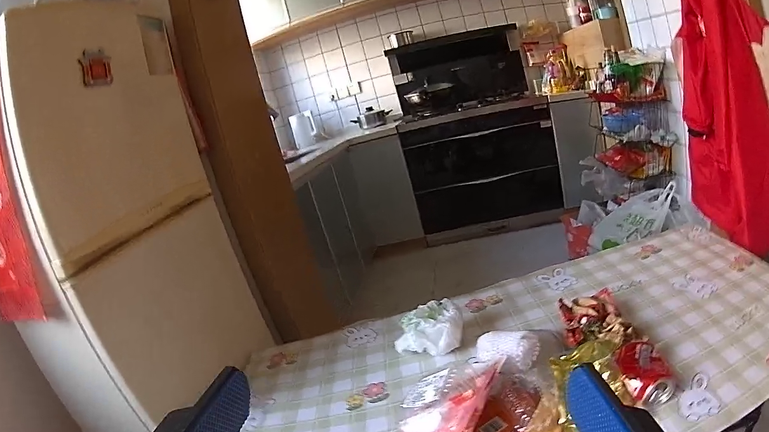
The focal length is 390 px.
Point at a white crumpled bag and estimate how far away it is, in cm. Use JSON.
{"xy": [433, 328], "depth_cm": 67.4}
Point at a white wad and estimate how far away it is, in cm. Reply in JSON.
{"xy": [506, 347], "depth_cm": 56.5}
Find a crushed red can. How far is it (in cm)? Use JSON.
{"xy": [646, 373], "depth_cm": 46.1}
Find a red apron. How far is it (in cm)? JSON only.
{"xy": [725, 113], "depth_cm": 71.2}
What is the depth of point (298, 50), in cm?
254.1
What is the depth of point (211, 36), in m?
0.828
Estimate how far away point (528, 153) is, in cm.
218.3
